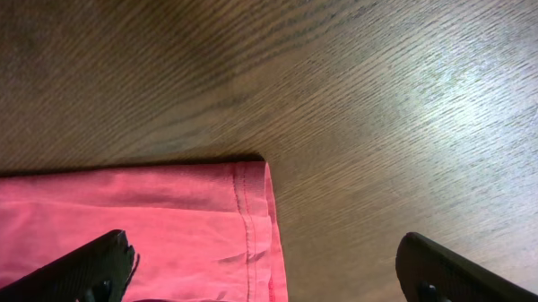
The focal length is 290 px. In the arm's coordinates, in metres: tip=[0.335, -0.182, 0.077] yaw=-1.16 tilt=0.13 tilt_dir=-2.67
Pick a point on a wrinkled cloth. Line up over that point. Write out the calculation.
Wrinkled cloth: pixel (193, 212)
Where the gripper would land: (263, 121)
Gap right in the picture ≈ -0.048 m
Gap up in the picture ≈ -0.071 m
Picture right, in the arm's axes = (cos(yaw), sin(yaw)) = (cos(-1.16), sin(-1.16)) = (0.399, -0.917)
Picture up, in the arm's axes = (-sin(yaw), cos(yaw)) = (0.917, 0.399)
Move = gap right × picture right + gap up × picture up = -0.048 × (0.399, -0.917) + (-0.071) × (0.917, 0.399) = (-0.084, 0.016) m
Goal = tip + move = (0.335, -0.182) + (-0.084, 0.016) = (0.251, -0.166) m
Length of the move = √((-0.084)² + 0.016²) = 0.086 m
Already lined up (within 0.02 m)? 0.086 ≥ 0.02, so no
